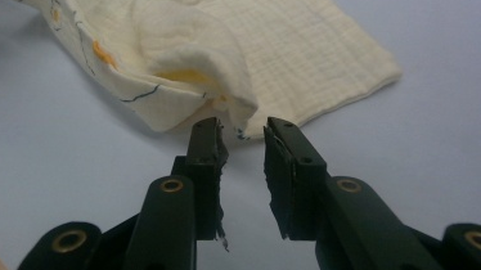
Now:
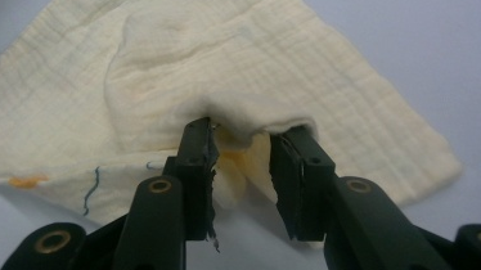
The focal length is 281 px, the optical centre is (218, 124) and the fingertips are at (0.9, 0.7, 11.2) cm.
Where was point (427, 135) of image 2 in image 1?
[377, 52]
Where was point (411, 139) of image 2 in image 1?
[366, 55]
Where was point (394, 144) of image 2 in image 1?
[353, 60]
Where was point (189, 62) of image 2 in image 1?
[195, 8]
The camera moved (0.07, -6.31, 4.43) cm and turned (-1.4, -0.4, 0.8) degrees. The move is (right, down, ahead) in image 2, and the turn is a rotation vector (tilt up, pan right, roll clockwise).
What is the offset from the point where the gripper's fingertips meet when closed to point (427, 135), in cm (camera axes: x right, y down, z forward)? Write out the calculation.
Same point in image 1: (377, 52)
Lens distortion: small
Without the rotation = (377, 52) rotated by (1.4, 0.4, -0.8) degrees = (380, 42)
Shift in y = 42 - 135 = -93 px
Pixels from centre = 42 - 124 = -82 px
Depth = (focal length × move down - pixels from centre × move ahead) / shift = (281 × (-6.31) - (-82) × 4.43) / (-93) = (-1773.11 - (-363.26)) / (-93) = -1409.85 / (-93) = 15.2 cm
Right of the camera ≈ 11.5 cm
Down from the camera ≈ 0.6 cm
Offset = (right, down, depth) - fingertips = (11.5, 0.6, 15.2) - (0.9, 0.7, 11.2) = (10.6, -0.1, 4.0) cm
Between the fingers? no
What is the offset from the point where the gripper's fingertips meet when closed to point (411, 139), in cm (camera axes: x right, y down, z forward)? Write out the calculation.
Same point in image 1: (366, 55)
Lens distortion: small
Without the rotation = (366, 55) rotated by (1.4, 0.4, -0.8) degrees = (368, 45)
Shift in y = 45 - 139 = -94 px
Pixels from centre = 45 - 124 = -79 px
Depth = (focal length × move down - pixels from centre × move ahead) / shift = (281 × (-6.31) - (-79) × 4.43) / (-94) = (-1773.11 - (-349.97)) / (-94) = -1423.14 / (-94) = 15.1 cm
Right of the camera = (x - centre x) × depth / focal length = (411 - 218) × 15.1 / 281 = 10.4 cm
Down from the camera = (y - centre y) × depth / focal length = (139 - 124) × 15.1 / 281 = 0.8 cm
Offset = (right, down, depth) - fingertips = (10.4, 0.8, 15.1) - (0.9, 0.7, 11.2) = (9.5, 0.1, 3.9) cm
Between the fingers? no
